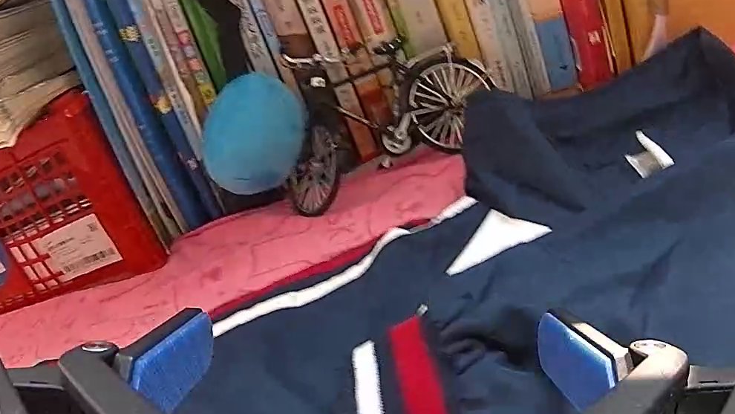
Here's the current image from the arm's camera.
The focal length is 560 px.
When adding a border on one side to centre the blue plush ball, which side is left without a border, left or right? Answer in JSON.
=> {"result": "right"}
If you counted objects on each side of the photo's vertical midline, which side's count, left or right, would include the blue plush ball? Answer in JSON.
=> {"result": "left"}
